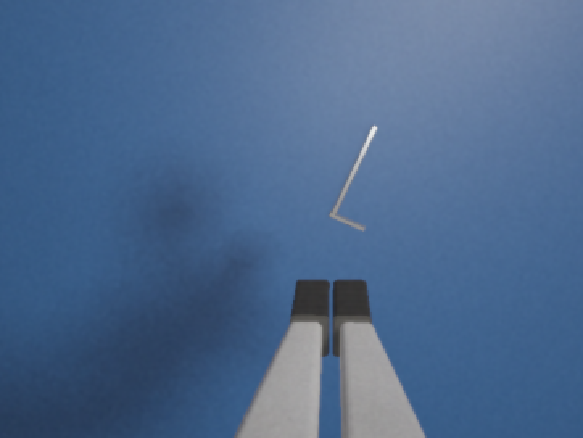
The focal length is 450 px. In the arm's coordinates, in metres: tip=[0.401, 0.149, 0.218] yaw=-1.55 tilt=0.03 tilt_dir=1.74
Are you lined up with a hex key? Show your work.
Hex key: pixel (348, 182)
Where the gripper would land: (340, 157)
Error right in the image ≈ 0.005 m
Error up in the image ≈ -0.015 m
Image right, in the arm's axes = (cos(yaw), sin(yaw)) = (cos(-1.55), sin(-1.55)) = (0.021, -1.000)
Image up, in the arm's axes = (-sin(yaw), cos(yaw)) = (1.000, 0.021)
Move = error right × image right + error up × image up = 0.005 × (0.021, -1.000) + (-0.015) × (1.000, 0.021) = (-0.015, -0.005) m
New position = tip + move = (0.401, 0.149) + (-0.015, -0.005) = (0.386, 0.144) m
Distance to move = √((-0.015)² + (-0.005)²) = 0.016 m
Lined up (within 0.02 m)? 0.016 < 0.02, so yes
